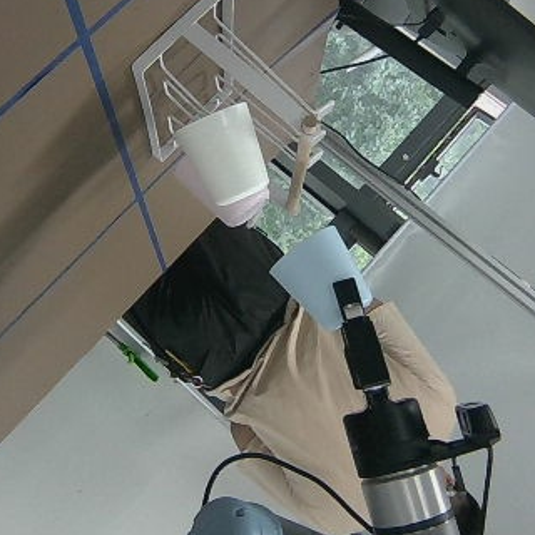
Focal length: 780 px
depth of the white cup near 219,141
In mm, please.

Approximately 718 mm.

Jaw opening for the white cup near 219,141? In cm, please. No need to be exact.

6 cm wide.

